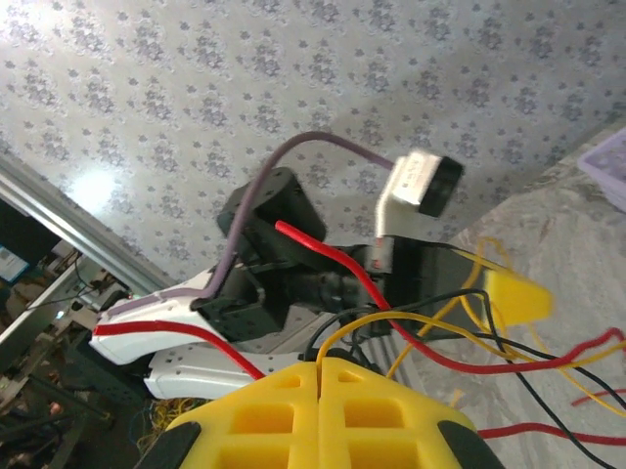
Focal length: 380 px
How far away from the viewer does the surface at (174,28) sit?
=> From the viewpoint of this photo, the surface at (174,28) is 0.552 m away.
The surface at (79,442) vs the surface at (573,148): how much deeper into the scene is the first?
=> The additional distance from the camera to the surface at (79,442), beyond the surface at (573,148), is 2.336 m.
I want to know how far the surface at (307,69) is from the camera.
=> Looking through the camera, the surface at (307,69) is about 0.590 m away.
